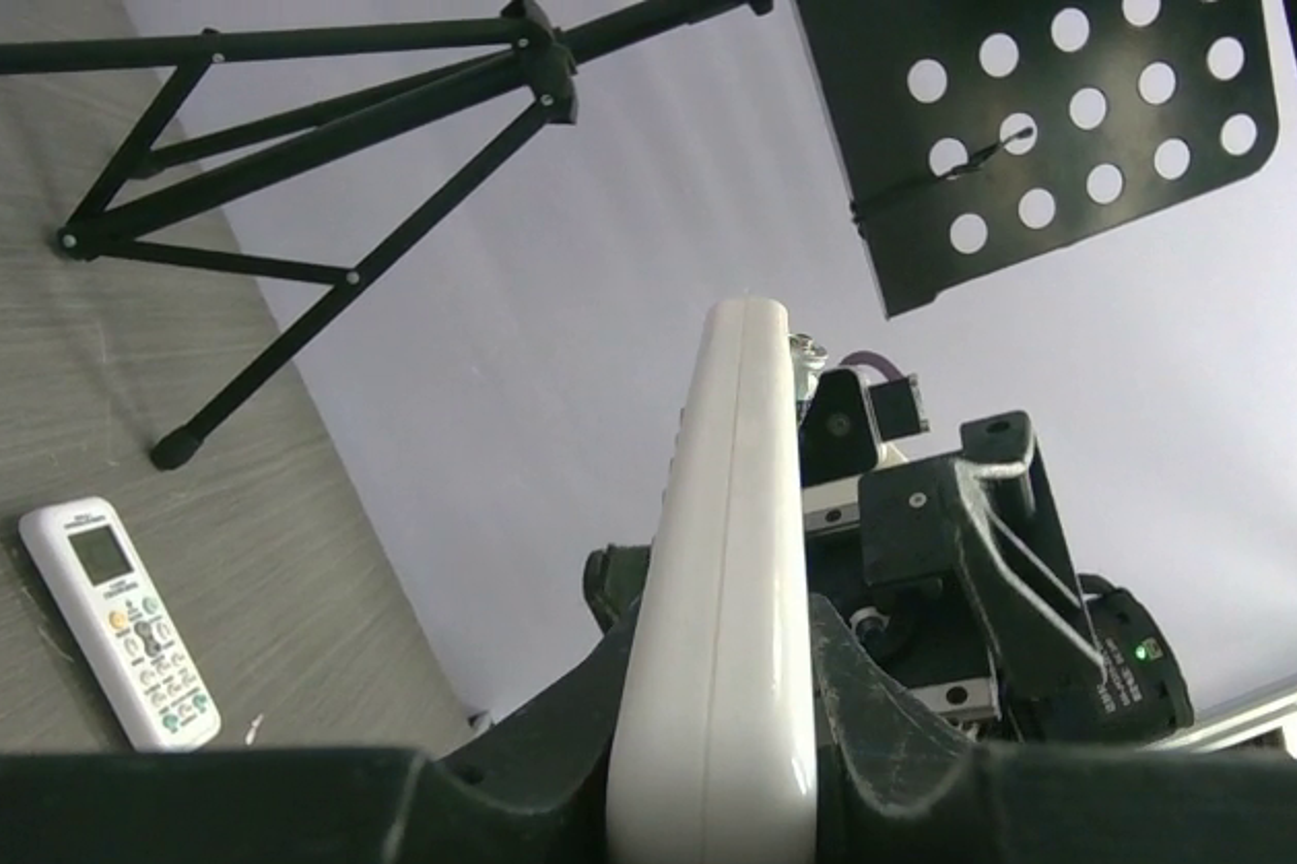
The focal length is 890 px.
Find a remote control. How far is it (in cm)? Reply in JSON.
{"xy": [77, 537], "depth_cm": 40.7}
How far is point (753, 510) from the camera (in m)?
0.10
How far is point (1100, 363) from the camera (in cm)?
83.5
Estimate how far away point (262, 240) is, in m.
0.74
